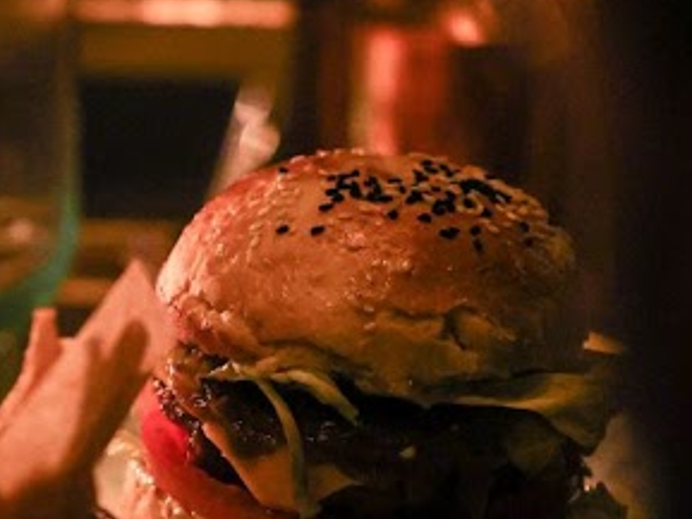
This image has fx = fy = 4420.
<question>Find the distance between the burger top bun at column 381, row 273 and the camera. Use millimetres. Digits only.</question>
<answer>1151</answer>
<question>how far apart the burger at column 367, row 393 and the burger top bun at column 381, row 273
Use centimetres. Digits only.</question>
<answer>3</answer>
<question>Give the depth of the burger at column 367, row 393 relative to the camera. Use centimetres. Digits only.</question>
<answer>115</answer>
